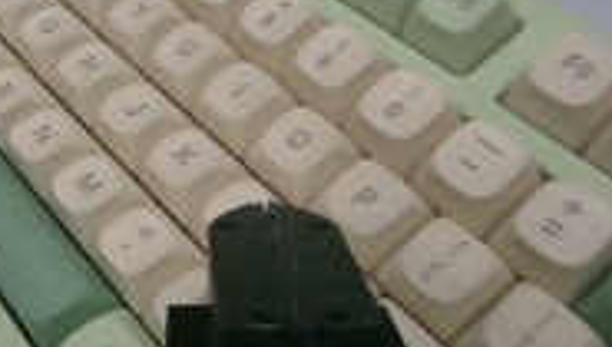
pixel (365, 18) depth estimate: 6.7 in
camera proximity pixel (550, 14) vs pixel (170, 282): Pixel (170, 282)
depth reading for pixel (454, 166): 5.5 in
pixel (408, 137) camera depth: 5.6 in
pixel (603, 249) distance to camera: 5.0 in
